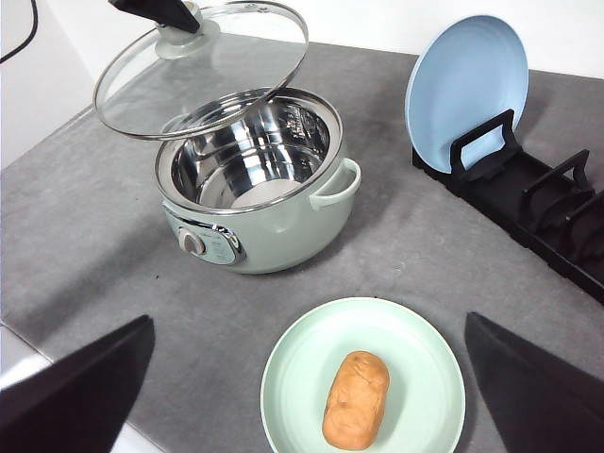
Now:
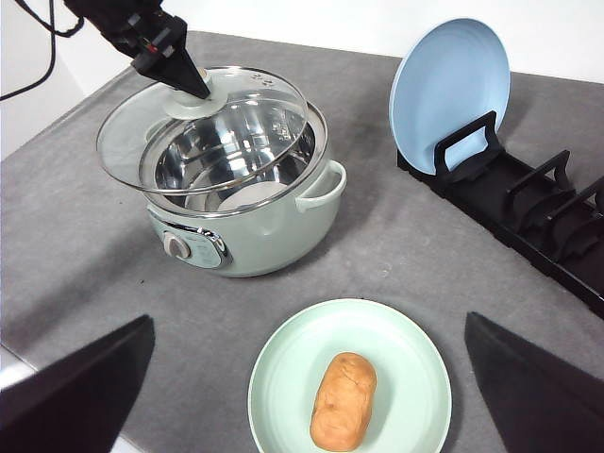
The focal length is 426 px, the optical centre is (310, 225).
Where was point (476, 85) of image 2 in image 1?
[493, 83]
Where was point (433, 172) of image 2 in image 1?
[449, 170]
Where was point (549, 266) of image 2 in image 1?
[567, 267]
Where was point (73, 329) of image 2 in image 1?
[89, 323]
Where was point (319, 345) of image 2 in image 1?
[332, 343]
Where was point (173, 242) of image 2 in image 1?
[188, 238]
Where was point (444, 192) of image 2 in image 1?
[459, 191]
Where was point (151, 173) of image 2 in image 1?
[167, 169]
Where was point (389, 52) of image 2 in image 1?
[404, 49]
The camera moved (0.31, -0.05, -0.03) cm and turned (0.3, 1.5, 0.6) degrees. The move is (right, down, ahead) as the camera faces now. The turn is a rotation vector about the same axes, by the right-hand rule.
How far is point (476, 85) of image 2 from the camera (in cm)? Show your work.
Match in image 1: (493, 83)
Lens distortion: small
With the camera's turn undone = (493, 83) rotated by (-0.3, -1.5, -0.6) degrees = (478, 85)
Parallax in x = 478 - 476 = 2 px, too small to triangulate
Depth by eye: about 60.0 cm
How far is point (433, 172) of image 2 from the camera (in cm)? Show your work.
Match in image 1: (449, 170)
Lens distortion: small
With the camera's turn undone = (449, 170) rotated by (-0.3, -1.5, -0.6) degrees = (436, 171)
Parallax in x = 436 - 433 = 3 px, too small to triangulate
Depth by eye: about 59.0 cm
